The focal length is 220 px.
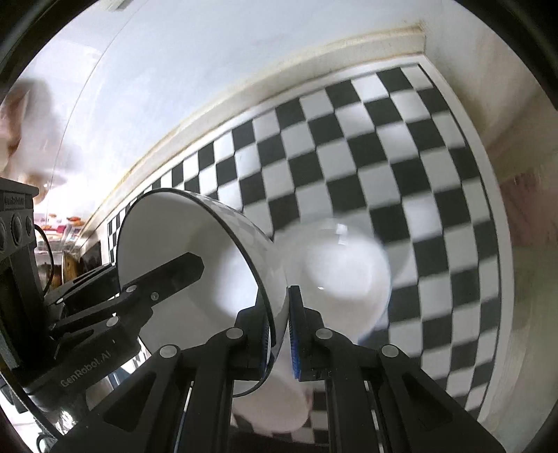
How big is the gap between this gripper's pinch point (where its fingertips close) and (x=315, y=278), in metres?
0.112

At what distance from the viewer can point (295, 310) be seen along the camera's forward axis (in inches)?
3.94

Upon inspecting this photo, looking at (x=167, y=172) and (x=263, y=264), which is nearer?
(x=263, y=264)

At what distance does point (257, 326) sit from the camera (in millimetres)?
86

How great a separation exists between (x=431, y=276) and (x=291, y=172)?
0.673 feet

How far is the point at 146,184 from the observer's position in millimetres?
393

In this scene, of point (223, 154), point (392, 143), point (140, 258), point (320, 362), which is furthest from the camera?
point (223, 154)

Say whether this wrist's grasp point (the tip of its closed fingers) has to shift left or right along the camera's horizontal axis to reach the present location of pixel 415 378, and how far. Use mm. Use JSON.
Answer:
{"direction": "right", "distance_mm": 46}

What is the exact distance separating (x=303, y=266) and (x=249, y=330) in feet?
0.531

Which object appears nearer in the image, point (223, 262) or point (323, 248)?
point (223, 262)

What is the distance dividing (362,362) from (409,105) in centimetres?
27.5

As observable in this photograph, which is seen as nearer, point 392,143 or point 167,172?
point 392,143

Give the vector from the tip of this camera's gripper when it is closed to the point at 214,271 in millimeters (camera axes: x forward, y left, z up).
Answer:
(33, 50, 7)

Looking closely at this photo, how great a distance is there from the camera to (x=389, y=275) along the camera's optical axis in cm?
20.1

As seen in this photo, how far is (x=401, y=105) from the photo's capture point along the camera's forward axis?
0.640 feet

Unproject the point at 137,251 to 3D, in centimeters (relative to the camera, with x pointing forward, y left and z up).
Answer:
(14.2, 10.9, -1.4)

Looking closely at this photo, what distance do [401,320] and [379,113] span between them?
242 mm

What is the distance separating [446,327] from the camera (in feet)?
0.541

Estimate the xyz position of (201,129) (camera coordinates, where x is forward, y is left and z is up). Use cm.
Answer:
(31.1, 12.6, 17.5)

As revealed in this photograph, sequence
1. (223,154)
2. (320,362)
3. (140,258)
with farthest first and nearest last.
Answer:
1. (223,154)
2. (140,258)
3. (320,362)

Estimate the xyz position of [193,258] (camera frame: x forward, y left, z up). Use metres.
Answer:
(0.147, 0.061, -0.018)

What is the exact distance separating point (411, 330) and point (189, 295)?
228 mm

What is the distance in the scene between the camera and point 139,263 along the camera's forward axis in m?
0.144

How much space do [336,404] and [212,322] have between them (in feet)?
0.444

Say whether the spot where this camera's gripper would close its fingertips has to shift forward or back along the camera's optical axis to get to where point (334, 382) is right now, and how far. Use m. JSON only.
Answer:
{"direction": "back", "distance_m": 0.076}

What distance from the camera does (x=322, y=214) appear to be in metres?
0.237

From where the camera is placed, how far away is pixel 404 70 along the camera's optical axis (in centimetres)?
18.9
